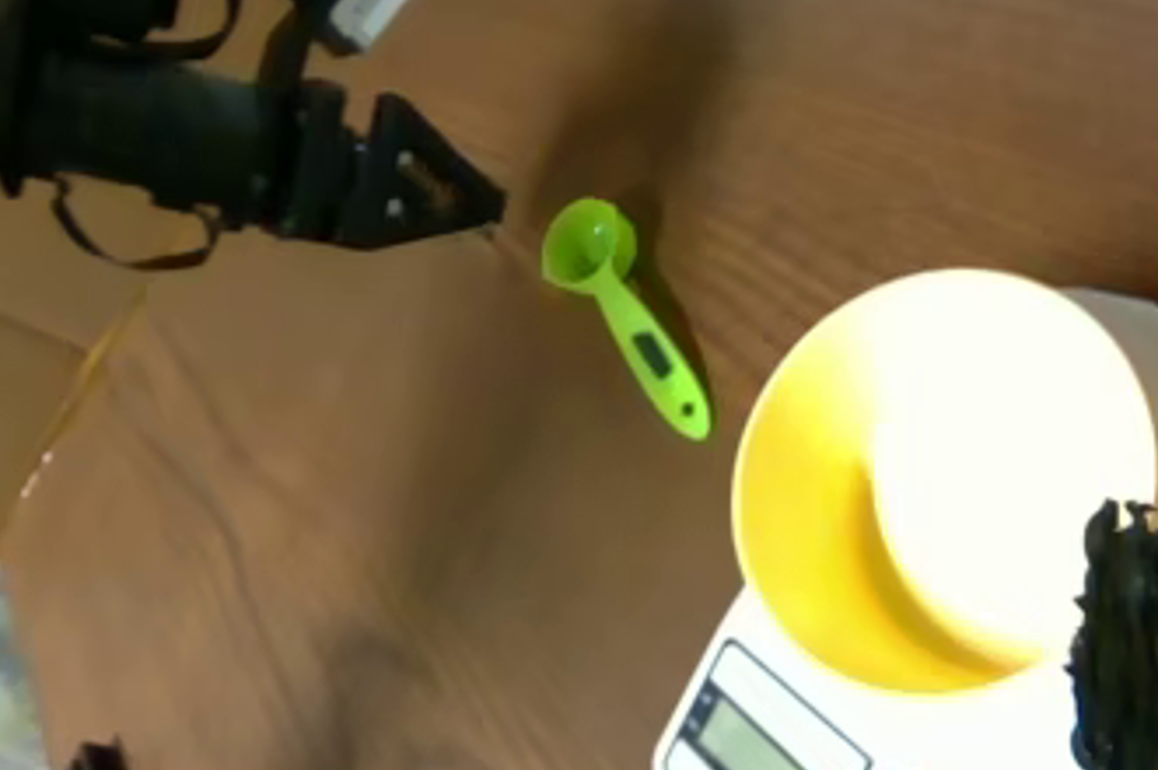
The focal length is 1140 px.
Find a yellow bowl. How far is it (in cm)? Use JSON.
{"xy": [946, 439], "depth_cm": 34.5}
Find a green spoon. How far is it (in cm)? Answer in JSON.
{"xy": [589, 239], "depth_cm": 55.5}
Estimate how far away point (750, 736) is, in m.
0.379
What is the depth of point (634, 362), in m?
0.506
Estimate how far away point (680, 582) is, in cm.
45.2
